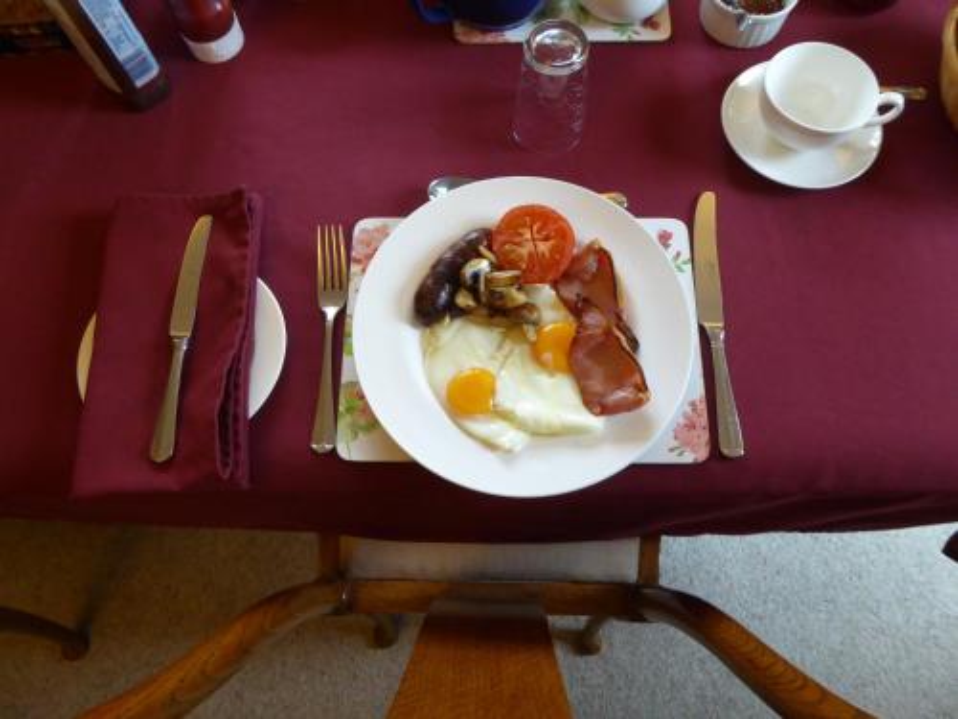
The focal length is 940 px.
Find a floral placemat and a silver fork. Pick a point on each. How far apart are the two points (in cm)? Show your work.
Floral placemat: pixel (386, 449), depth ≈ 73.2 cm
Silver fork: pixel (328, 307), depth ≈ 77.7 cm
Offset across the image ≈ 12.4 cm
Depth offset = 77.7 - 73.2 = 4.5 cm
Distance = √(offset across the image² + depth offset²) = √(12.4² + 4.5²) = 13.2 cm
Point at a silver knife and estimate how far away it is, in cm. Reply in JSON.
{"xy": [715, 323], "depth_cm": 76.4}
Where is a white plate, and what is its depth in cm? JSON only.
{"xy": [407, 365], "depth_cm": 72.5}
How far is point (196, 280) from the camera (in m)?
0.77
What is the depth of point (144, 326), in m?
0.75
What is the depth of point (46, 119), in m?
0.86
